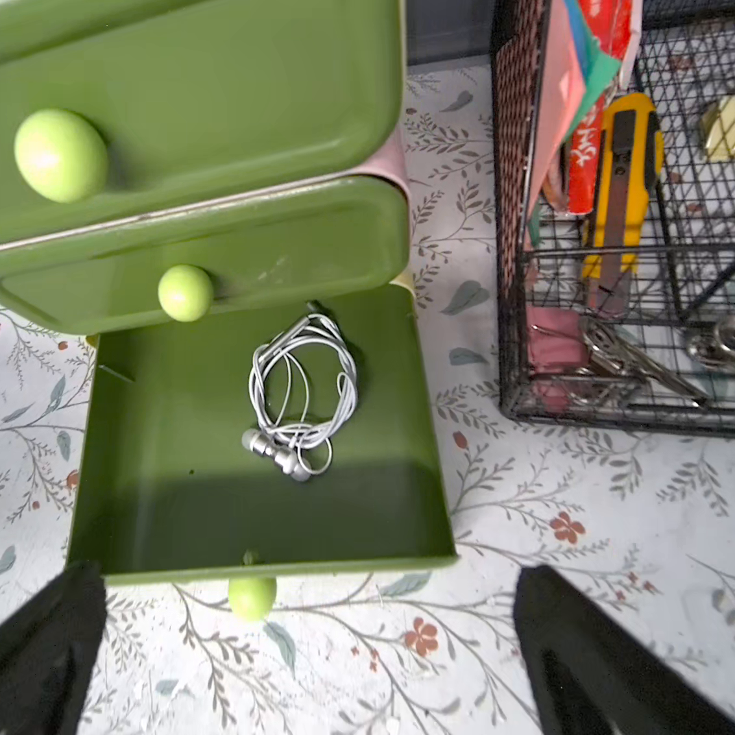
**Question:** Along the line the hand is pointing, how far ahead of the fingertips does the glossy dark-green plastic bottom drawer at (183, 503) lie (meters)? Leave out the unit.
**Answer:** 0.136

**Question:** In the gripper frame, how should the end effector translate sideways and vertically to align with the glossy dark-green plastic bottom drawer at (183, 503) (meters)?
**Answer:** 0.082 left, 0.118 down

